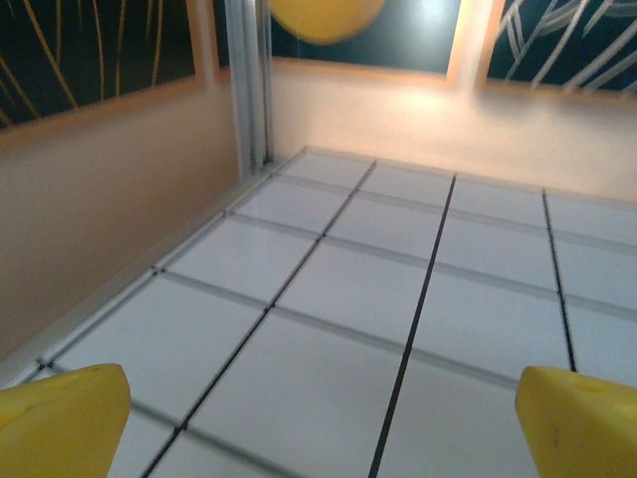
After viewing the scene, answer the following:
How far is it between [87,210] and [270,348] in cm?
19.8

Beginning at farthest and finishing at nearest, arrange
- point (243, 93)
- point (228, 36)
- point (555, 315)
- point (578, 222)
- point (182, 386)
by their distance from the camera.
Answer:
point (243, 93) > point (228, 36) > point (578, 222) > point (555, 315) > point (182, 386)

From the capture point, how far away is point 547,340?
0.862ft

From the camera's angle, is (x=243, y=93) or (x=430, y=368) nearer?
(x=430, y=368)

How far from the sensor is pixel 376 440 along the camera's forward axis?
0.20 metres

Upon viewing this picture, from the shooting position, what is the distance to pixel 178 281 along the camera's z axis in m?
0.30

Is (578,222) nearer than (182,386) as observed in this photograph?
No

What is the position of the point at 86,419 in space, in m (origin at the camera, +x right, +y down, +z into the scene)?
(-0.047, 0.036, 0.079)

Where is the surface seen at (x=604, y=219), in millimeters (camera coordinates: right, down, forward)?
(296, -22, 400)

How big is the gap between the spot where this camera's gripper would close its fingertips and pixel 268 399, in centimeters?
14.1

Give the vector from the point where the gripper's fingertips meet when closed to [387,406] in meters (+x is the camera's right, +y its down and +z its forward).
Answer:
(0.038, 0.058, 0.125)

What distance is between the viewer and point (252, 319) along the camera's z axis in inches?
10.71

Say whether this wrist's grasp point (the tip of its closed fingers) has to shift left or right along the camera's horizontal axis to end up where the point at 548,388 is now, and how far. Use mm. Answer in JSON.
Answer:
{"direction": "right", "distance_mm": 48}

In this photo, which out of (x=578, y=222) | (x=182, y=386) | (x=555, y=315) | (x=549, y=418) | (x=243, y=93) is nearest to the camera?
(x=549, y=418)

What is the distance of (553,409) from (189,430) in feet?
0.59

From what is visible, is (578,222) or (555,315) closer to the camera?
(555,315)

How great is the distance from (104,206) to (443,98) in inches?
14.62

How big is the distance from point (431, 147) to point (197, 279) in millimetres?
324

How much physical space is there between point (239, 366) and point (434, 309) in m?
0.14

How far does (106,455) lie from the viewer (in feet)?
0.28

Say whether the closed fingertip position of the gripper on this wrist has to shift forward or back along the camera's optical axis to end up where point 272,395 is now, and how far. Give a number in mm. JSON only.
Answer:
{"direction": "forward", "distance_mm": 129}

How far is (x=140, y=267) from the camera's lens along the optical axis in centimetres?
31.7

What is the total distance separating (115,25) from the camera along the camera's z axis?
0.32m

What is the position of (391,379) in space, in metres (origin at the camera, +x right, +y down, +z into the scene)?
(0.045, 0.082, 0.234)

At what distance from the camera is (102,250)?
341 millimetres

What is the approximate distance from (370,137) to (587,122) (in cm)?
23.5

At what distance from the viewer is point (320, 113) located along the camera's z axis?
511 mm
